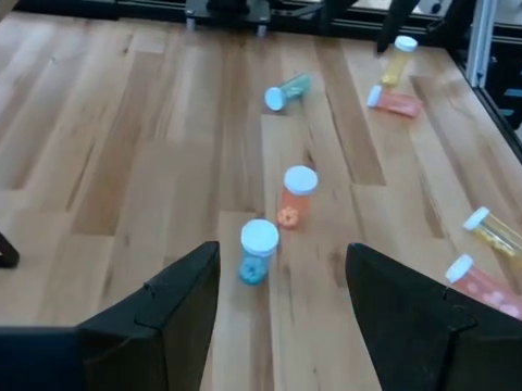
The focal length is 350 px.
Question: Is the white cap at column 300, row 175 wider than 0.51 in in width? True or false?
Answer: True.

Question: Relative to the white cap at column 300, row 175, tell me if the yellow bottle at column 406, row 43 is right or left in the image.
Answer: Right.

Question: From the camera's point of view, does the yellow bottle need to move closer or farther to get to the white cap at column 300, row 175?
Answer: Closer.

